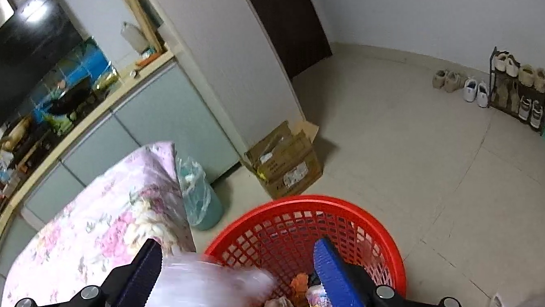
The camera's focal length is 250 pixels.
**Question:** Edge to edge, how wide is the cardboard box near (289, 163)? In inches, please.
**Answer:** 12in

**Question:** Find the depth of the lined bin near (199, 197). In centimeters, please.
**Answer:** 114cm

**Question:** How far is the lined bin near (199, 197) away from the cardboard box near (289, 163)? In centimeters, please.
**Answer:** 42cm

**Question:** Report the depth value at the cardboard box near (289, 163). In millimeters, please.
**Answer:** 1029mm

